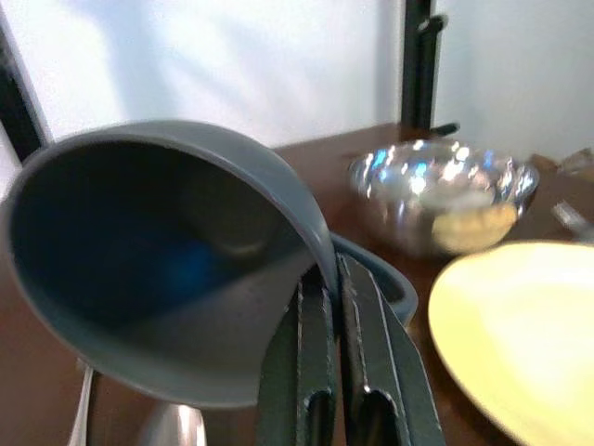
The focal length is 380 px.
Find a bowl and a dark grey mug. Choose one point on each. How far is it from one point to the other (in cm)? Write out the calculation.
Bowl: at (438, 197), depth ≈ 37.1 cm
Dark grey mug: at (121, 229), depth ≈ 11.7 cm
Offset in the image plane ≈ 19.2 cm
Depth offset = 37.1 − 11.7 = 25.4 cm
Straight-line distance = √(offset in the image plane² + depth offset²) = √(19.2² + 25.4²) = 31.8 cm
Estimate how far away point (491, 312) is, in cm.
26.3
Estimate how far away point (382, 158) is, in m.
0.387
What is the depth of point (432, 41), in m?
0.853
